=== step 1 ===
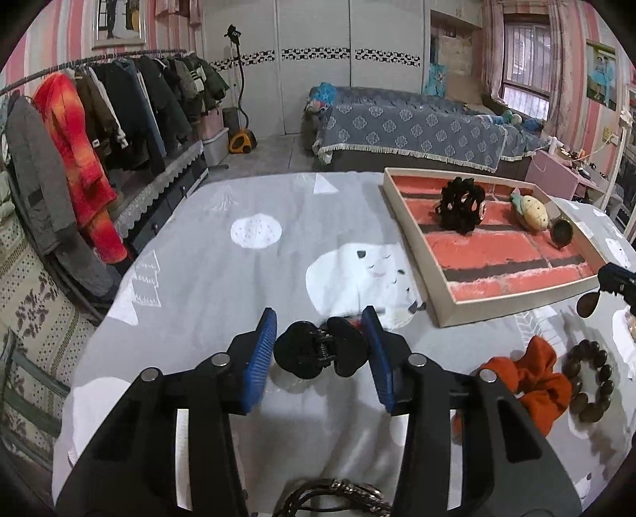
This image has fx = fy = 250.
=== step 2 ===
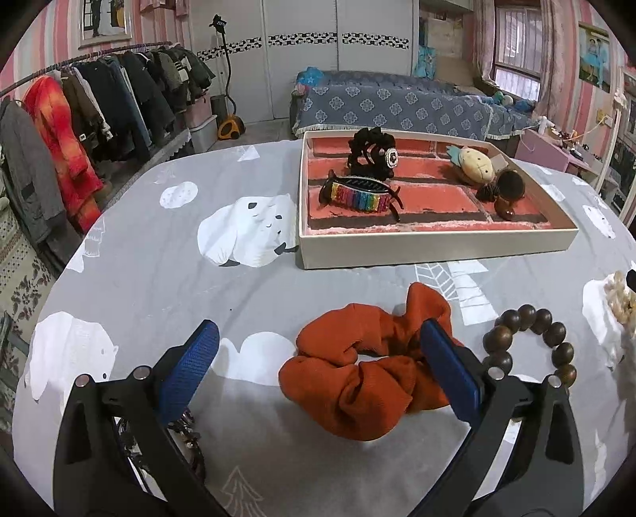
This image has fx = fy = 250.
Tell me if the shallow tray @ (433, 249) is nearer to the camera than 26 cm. yes
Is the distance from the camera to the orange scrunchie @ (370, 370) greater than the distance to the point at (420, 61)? no
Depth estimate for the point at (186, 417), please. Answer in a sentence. It's about 10.5 cm away.
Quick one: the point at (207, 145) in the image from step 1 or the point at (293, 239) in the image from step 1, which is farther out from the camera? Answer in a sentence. I think the point at (207, 145) in the image from step 1.
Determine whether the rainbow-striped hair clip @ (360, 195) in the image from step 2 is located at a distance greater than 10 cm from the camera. yes
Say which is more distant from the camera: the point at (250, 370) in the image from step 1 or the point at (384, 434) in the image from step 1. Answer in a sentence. The point at (384, 434) in the image from step 1 is more distant.
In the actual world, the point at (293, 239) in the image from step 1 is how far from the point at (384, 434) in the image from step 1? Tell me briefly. Looks like 20.3 cm.
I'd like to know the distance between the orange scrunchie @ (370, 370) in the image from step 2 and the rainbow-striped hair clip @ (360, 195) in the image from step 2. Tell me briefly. approx 17.0 cm
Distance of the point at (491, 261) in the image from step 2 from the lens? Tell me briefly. Around 18.7 cm.
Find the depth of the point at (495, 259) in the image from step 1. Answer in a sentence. It's about 23.1 cm away.
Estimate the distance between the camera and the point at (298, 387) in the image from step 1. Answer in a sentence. It's roughly 14.9 cm from the lens.
